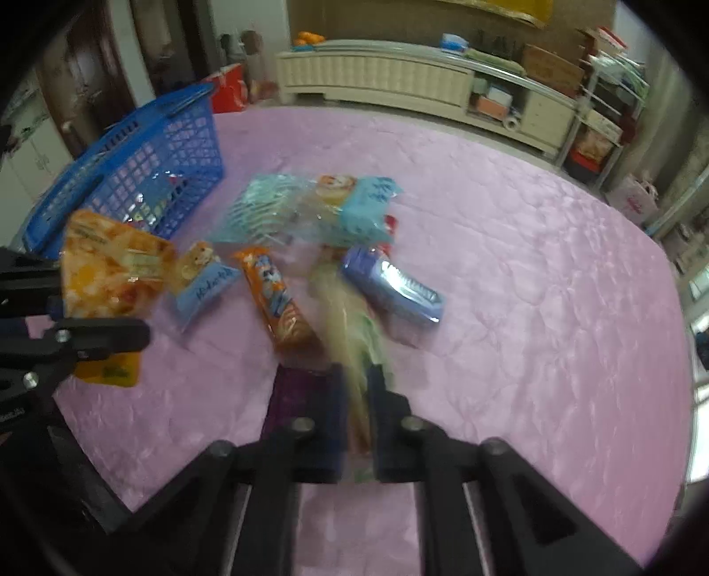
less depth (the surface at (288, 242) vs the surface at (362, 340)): The surface at (362, 340).
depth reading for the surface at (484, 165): 0.290 m.
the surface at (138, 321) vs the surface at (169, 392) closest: The surface at (138, 321).
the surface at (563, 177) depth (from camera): 1.017 m.
